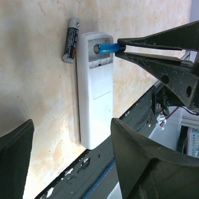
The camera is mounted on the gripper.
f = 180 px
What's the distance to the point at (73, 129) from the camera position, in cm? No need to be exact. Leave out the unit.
20
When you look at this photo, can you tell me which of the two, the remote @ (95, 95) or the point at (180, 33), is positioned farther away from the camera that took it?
remote @ (95, 95)
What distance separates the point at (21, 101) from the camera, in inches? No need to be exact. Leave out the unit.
5
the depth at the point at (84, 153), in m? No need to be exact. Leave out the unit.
0.24
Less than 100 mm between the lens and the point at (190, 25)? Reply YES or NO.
NO.
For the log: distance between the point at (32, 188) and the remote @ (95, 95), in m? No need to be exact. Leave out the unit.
0.11
